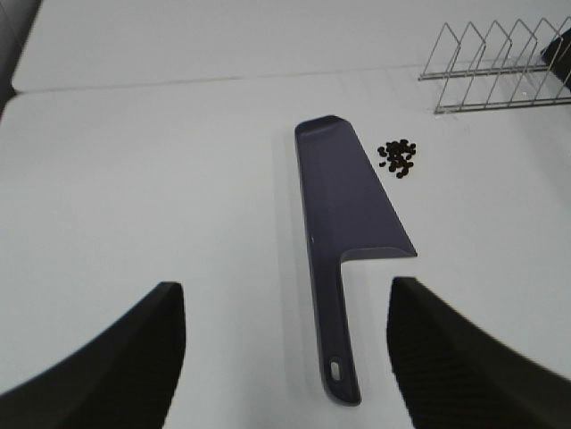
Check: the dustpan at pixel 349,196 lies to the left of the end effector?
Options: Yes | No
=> No
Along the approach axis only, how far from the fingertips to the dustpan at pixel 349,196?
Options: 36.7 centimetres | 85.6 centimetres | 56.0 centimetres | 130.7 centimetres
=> 36.7 centimetres
